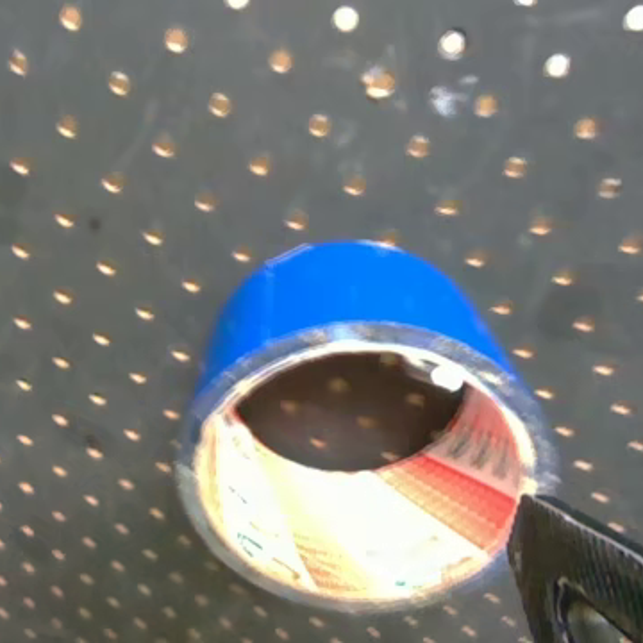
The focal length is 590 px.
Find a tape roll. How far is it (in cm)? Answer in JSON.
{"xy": [368, 452], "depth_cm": 20.0}
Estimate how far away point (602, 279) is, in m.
0.161
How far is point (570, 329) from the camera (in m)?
0.170
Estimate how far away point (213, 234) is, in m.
0.165
